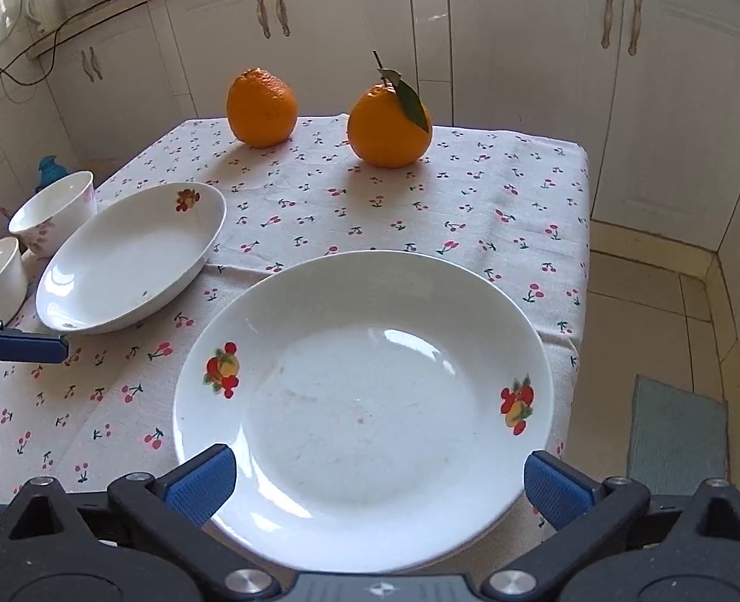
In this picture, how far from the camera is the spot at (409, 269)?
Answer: About 25.7 cm.
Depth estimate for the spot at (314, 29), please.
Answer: About 98.4 cm.
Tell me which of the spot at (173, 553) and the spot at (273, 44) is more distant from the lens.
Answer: The spot at (273, 44).
